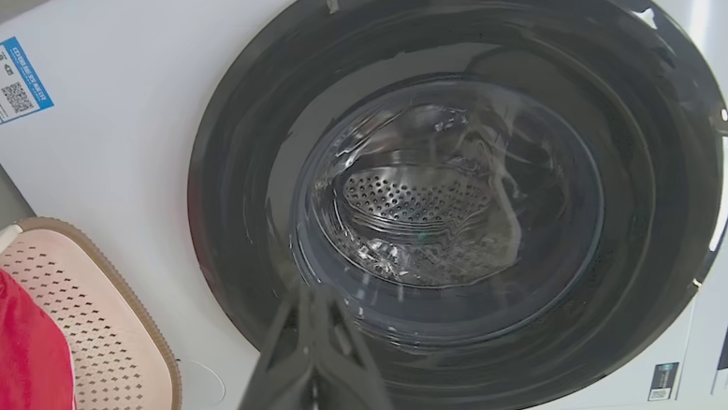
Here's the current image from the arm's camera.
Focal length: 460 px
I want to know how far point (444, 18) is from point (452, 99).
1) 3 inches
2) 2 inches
1
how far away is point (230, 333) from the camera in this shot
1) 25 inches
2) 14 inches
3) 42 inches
1
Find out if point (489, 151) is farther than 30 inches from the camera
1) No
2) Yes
1
